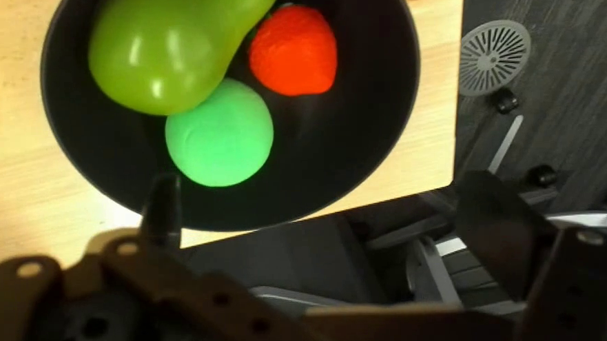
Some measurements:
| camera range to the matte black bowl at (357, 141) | 281 millimetres |
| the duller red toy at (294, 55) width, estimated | 43 millimetres |
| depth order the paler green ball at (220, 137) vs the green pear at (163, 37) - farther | The paler green ball |
